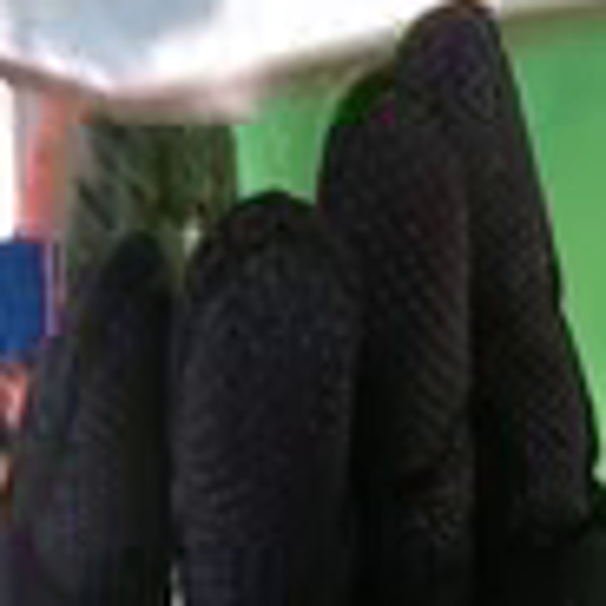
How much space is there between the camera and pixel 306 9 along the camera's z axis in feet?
0.952

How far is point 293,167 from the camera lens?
1.344m

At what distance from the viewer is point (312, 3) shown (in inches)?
11.29

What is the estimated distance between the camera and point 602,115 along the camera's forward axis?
3.530ft

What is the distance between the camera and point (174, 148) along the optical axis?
296.6 cm

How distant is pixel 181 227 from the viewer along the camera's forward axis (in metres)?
2.986

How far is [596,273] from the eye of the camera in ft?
3.587
